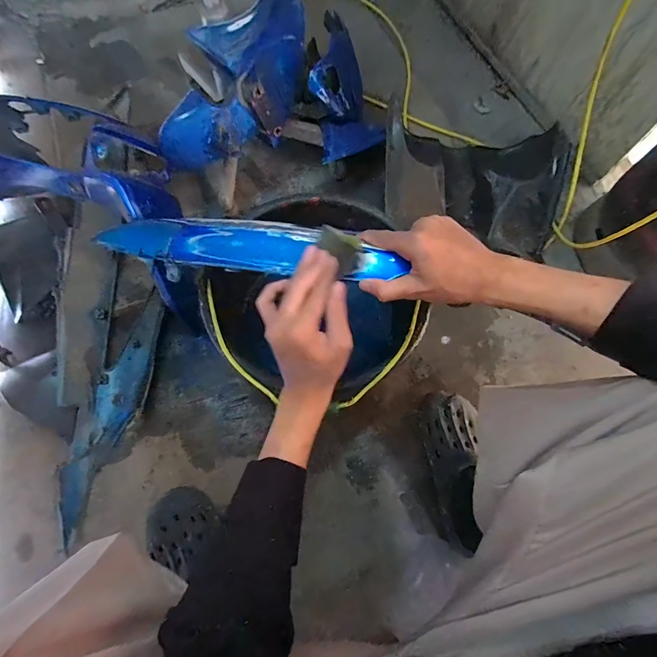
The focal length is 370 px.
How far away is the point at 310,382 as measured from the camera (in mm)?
383

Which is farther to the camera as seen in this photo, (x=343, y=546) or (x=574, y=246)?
(x=574, y=246)

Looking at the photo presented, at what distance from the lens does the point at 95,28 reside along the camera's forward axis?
1.203 metres

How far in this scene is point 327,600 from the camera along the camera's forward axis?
616mm

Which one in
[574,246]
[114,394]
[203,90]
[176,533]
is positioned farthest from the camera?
[203,90]

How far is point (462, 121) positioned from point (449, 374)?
0.782 meters

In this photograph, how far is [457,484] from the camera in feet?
2.090

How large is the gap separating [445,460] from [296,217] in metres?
0.498

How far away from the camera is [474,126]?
103.6cm

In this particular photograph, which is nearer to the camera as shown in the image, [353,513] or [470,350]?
[353,513]

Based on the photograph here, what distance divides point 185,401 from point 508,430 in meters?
0.571

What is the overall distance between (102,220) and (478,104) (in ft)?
3.400

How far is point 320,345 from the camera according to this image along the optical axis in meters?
0.372

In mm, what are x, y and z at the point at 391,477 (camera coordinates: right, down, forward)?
(120, 282, 693)

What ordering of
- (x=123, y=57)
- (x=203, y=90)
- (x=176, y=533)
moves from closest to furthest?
(x=176, y=533)
(x=203, y=90)
(x=123, y=57)

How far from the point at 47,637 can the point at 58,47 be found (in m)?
1.570

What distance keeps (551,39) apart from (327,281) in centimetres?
109.2

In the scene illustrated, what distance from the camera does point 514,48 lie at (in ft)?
3.534

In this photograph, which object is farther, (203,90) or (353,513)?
(203,90)

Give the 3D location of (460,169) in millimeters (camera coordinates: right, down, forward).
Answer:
(326, -390, 899)

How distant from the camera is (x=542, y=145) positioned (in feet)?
2.721

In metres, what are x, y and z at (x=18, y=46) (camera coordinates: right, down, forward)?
(-0.987, -0.899, 1.163)

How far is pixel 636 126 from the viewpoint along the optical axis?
0.826m
